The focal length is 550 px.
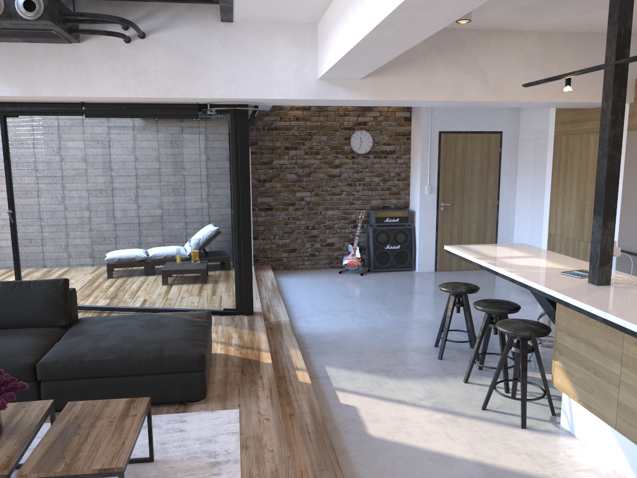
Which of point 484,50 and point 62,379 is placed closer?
point 62,379

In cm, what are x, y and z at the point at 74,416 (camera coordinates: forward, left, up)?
(260, 115, -80)

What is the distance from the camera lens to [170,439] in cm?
309

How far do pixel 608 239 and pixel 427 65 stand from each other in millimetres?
2211

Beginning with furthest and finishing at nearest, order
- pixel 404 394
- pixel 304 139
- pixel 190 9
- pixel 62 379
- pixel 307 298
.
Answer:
pixel 304 139 > pixel 307 298 > pixel 190 9 > pixel 404 394 > pixel 62 379

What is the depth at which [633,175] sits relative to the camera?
207 inches

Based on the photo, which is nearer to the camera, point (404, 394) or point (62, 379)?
point (62, 379)

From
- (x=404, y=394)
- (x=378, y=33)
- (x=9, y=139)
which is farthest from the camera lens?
(x=9, y=139)

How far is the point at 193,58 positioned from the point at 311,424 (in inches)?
120

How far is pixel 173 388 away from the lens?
348 cm

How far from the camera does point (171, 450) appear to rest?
2.96 metres

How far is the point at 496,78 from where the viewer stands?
16.4 feet

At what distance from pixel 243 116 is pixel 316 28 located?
1.05 m

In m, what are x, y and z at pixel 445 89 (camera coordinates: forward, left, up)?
(4.93, -1.13, 1.41)

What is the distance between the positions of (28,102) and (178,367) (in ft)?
9.96

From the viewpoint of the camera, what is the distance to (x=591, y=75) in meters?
5.12

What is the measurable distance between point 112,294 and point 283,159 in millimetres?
3595

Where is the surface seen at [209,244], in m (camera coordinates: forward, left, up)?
(5.48, 1.08, 0.03)

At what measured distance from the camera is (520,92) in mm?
5040

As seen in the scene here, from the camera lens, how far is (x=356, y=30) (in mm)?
3262

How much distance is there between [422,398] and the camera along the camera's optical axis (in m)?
4.06

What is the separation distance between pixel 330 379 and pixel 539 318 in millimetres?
1886
